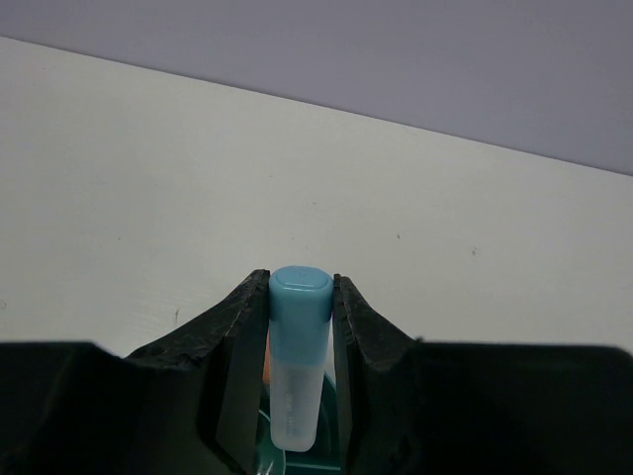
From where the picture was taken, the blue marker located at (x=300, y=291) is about 13.6 cm away.
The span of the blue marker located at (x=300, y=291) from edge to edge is 2.2 cm.
